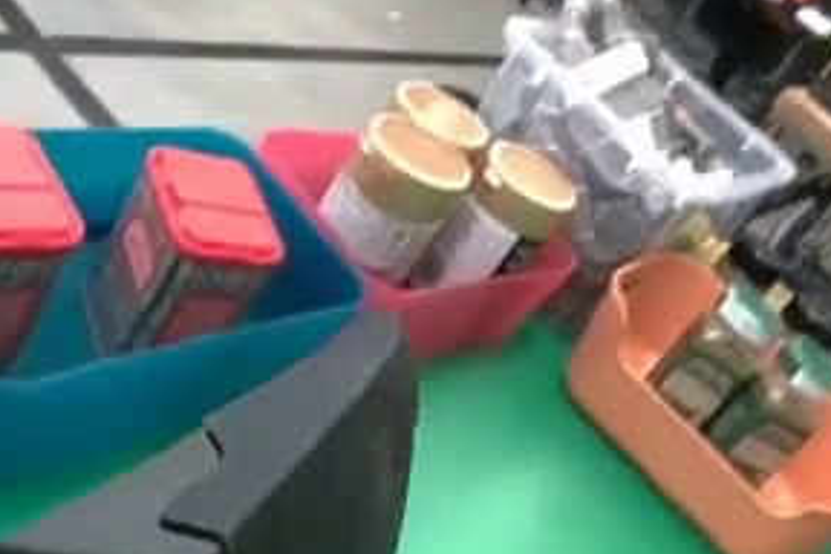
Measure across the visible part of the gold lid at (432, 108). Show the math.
True size ≈ 6.0 cm
Edges: (397, 86), (487, 143)
Size in the image = √((487 - 397)² + (143 - 86)²) = 107 px
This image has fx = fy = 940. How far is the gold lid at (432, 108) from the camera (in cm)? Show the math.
Distance from the camera = focal length · true size / size in the image = 940 · 6.0 / 107 = 52.7 cm
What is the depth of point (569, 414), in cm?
58.4
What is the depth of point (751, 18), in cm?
466.4
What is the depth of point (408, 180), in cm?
46.0
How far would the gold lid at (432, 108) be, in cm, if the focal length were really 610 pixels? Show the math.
Distance from the camera = focal length · true size / size in the image = 610 · 6.0 / 107 = 34.2 cm
